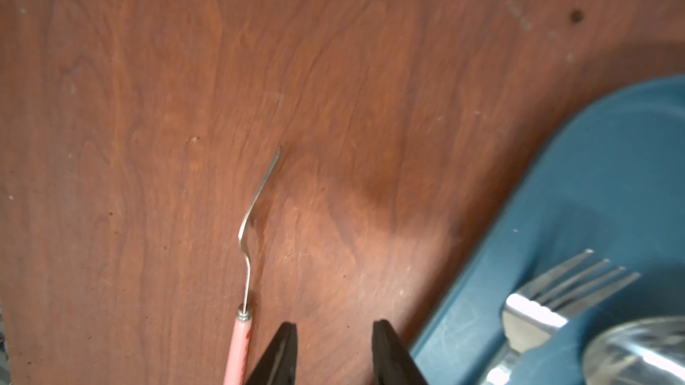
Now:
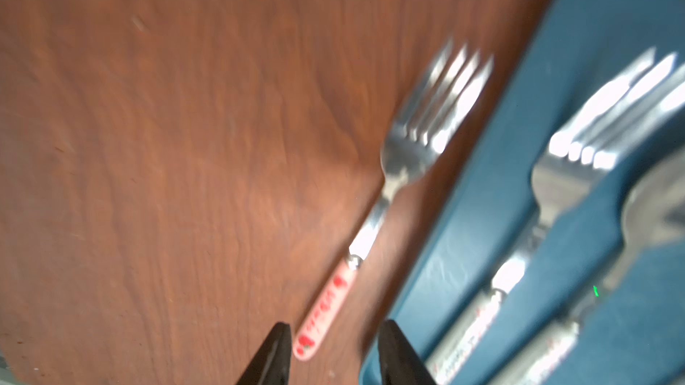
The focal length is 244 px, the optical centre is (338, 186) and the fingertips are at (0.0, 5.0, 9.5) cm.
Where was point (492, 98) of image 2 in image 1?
[472, 242]
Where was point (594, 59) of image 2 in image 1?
[552, 232]
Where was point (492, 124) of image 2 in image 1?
[472, 263]
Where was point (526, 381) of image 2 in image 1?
out of view
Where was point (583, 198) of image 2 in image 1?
[547, 341]
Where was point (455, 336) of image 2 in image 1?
out of view
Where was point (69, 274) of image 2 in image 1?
[91, 312]
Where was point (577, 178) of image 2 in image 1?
[539, 326]
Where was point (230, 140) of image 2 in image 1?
[249, 236]
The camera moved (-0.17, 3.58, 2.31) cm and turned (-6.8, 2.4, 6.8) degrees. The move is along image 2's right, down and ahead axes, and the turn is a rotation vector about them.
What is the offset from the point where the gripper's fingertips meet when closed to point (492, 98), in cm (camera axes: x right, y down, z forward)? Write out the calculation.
In image 1: (472, 242)
Lens distortion: small, but non-square pixels can throw off triangulation
Depth ≈ 9.4 cm
Right of the camera ≈ 6.0 cm
Down from the camera ≈ -3.2 cm
Offset = (right, down, depth) − fingertips = (6.0, -3.2, 9.4) − (0.0, 5.0, 9.5) = (6.0, -8.2, -0.1) cm
Between the fingers? no
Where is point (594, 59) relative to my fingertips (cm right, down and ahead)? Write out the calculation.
In image 1: (552, 232)
Lens distortion: small, but non-square pixels can throw off triangulation
Depth ≈ 8.3 cm
Right of the camera ≈ 8.7 cm
Down from the camera ≈ -4.1 cm
Offset = (right, down, depth) − fingertips = (8.7, -4.1, 8.3) − (0.0, 5.0, 9.5) = (8.7, -9.1, -1.2) cm
Between the fingers? no
